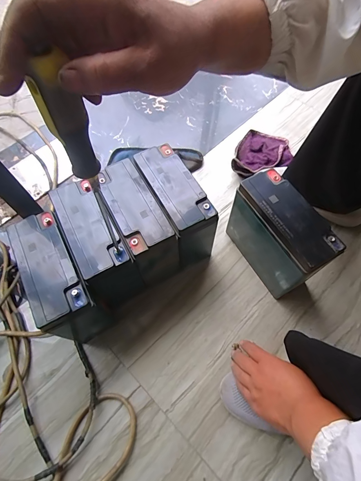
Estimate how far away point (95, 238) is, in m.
0.452
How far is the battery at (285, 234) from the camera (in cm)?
49.3
